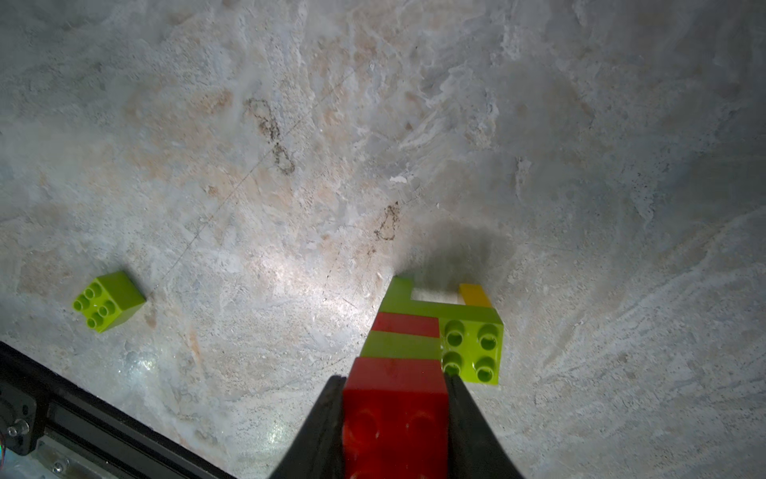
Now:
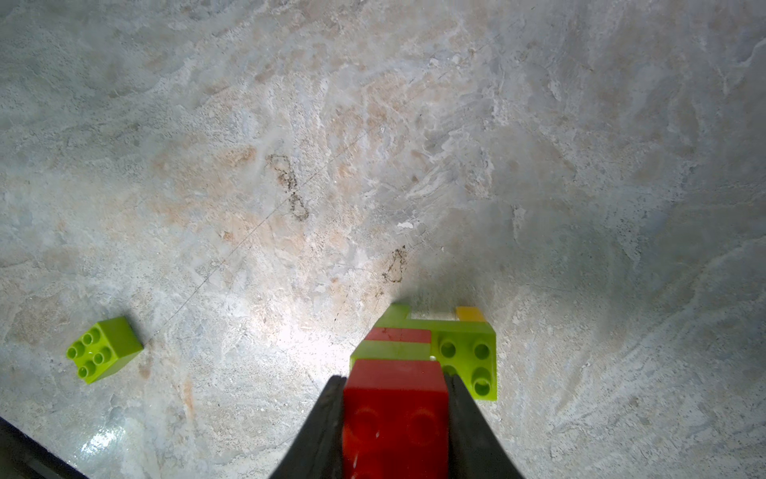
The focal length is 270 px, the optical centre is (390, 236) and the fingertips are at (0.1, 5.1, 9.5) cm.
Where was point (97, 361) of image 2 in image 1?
[102, 313]
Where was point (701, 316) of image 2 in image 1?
[709, 277]
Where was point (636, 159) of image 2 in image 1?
[668, 101]
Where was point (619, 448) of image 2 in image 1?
[602, 397]
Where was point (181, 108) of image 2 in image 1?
[143, 43]
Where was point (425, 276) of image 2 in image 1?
[419, 234]
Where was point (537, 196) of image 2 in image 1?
[546, 147]
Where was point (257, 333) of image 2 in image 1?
[253, 289]
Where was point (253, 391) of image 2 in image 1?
[253, 340]
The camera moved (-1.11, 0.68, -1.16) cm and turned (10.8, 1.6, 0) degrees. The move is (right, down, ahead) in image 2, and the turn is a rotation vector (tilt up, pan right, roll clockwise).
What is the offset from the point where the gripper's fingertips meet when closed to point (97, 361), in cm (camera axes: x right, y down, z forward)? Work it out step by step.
Match in image 1: (102, 313)
Lens distortion: small
With the camera's turn undone = (102, 313) rotated by (-10.8, -1.6, 0) degrees = (62, 376)
Disparity in x = 62 - 97 = -35 px
Pixels from centre = 62 - 390 = -328 px
Depth = (focal length * move right - pixels from centre * move ahead) / disparity = (270 * (-1.11) - (-328) * (-1.16)) / (-35) = (-299.7 - 380.48) / (-35) = -680.18 / (-35) = 19.4 cm
Right of the camera ~ -21.2 cm
Down from the camera ~ 8.4 cm
Offset = (right, down, depth) - fingertips = (-21.2, 8.4, 19.4) - (0.1, 5.1, 9.5) = (-21.3, 3.3, 9.9) cm
Between the fingers? no
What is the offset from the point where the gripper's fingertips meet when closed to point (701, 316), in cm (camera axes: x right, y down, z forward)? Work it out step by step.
Match in image 1: (709, 277)
Lens distortion: small, but non-square pixels can throw off triangulation
Estimated depth ~ 18.3 cm
Right of the camera ~ 21.2 cm
Down from the camera ~ 5.1 cm
Offset = (right, down, depth) - fingertips = (21.2, 5.1, 18.3) - (0.1, 5.1, 9.5) = (21.1, 0.0, 8.8) cm
Between the fingers? no
